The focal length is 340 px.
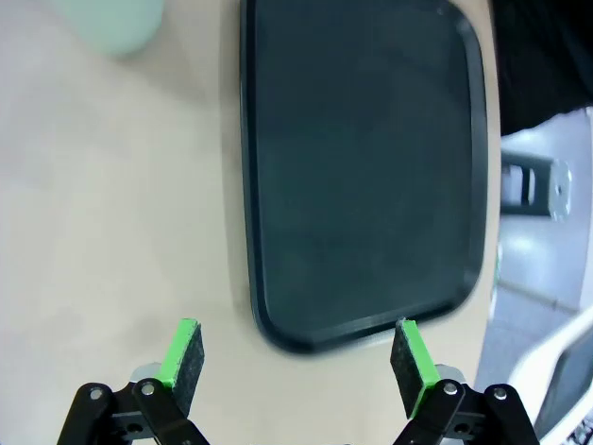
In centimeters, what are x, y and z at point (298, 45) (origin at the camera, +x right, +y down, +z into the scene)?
(0.2, -14.3, 25.2)

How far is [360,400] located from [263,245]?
0.213m

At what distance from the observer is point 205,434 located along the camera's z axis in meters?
0.279

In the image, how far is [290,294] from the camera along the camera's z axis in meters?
0.284

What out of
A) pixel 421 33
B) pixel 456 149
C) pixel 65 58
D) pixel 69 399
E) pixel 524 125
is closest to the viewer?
pixel 65 58

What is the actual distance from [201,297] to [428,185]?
0.768 ft

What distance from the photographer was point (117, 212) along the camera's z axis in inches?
9.03

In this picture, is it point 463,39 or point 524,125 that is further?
point 524,125

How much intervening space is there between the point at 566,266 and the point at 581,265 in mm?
353

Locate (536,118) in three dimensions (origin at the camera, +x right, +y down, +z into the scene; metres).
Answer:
(0.360, -0.159, 0.407)

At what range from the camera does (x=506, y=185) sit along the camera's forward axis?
1496 millimetres

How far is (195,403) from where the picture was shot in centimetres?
27.2

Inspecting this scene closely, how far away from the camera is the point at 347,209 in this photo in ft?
0.955

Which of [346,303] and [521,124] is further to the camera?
[521,124]

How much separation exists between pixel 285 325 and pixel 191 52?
0.236 metres

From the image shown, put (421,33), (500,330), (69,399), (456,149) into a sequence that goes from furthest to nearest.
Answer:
(500,330) > (456,149) > (421,33) > (69,399)

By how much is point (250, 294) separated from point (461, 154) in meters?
0.257

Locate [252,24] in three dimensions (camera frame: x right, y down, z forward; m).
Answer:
(-0.034, -0.155, 0.234)

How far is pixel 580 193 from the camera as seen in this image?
1977 mm

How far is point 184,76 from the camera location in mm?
230

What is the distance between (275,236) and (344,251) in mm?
65

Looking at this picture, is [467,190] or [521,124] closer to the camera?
[467,190]

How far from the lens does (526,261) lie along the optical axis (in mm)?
1741
